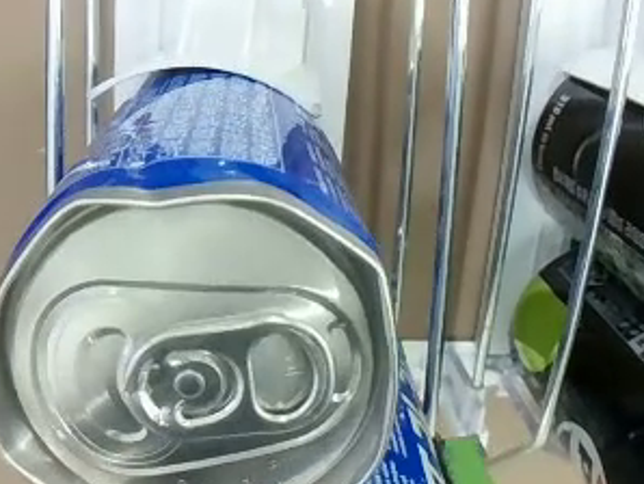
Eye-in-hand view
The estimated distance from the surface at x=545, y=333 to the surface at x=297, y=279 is 5.8 in.
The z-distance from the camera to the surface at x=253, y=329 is 3.4 in.
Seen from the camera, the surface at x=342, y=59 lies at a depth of 8.5 in.
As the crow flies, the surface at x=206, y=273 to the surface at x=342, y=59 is 5.6 in.
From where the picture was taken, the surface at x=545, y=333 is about 8.5 in away.
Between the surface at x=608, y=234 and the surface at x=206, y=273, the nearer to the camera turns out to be the surface at x=206, y=273.
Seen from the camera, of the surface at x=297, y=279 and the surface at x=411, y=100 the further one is the surface at x=411, y=100.
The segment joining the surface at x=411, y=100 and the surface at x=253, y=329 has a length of 5.8 in.
